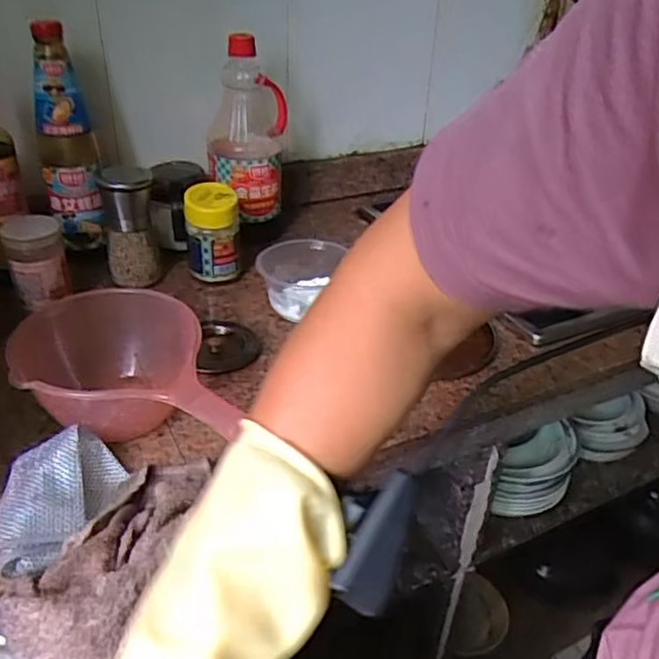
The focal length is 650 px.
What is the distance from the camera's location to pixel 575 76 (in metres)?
0.206

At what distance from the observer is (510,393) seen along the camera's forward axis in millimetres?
658

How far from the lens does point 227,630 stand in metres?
0.292

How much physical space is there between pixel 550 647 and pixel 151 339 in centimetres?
104.7

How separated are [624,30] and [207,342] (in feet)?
1.792

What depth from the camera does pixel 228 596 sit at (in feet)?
0.972

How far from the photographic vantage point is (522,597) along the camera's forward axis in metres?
1.250

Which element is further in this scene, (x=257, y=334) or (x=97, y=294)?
(x=257, y=334)

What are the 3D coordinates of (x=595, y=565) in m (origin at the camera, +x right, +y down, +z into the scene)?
(0.521, 0.462, 1.267)

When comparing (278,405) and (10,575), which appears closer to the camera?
(278,405)

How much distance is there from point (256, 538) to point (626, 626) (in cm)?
26.1

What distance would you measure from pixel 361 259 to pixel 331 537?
135 millimetres

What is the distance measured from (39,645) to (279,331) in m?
0.409

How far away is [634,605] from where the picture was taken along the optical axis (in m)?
0.413

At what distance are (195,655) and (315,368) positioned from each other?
0.143 m

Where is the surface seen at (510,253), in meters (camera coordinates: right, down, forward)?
(0.070, -0.029, 0.250)

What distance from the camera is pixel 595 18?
201 mm

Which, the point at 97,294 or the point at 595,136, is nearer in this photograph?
the point at 595,136

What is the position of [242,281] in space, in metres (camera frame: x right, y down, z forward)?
(-0.110, -0.060, 0.816)

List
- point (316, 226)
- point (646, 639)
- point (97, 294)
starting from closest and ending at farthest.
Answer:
point (646, 639), point (97, 294), point (316, 226)

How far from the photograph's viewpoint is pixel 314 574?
0.302 metres

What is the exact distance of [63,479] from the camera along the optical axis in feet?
1.591

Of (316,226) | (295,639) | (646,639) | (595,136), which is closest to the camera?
(595,136)
